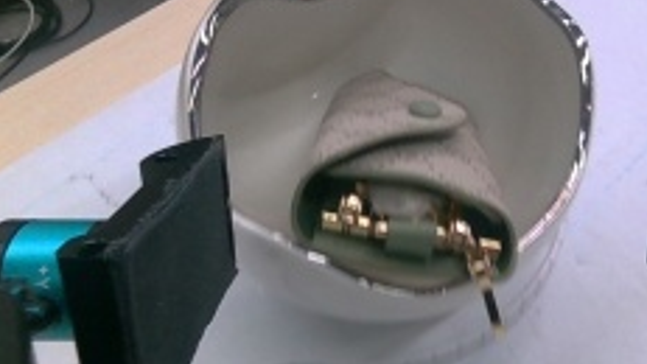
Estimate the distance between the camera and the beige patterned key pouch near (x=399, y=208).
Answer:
Depth: 162 mm.
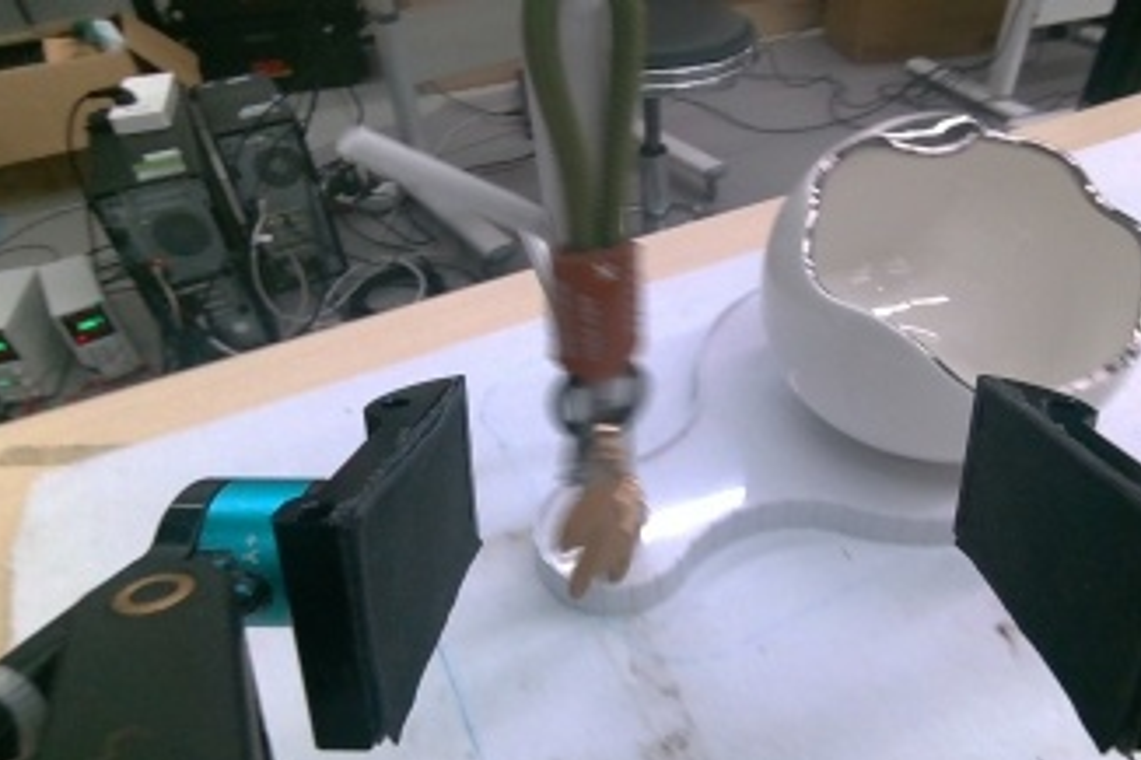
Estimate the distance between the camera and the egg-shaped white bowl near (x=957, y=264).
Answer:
Depth: 320 mm.
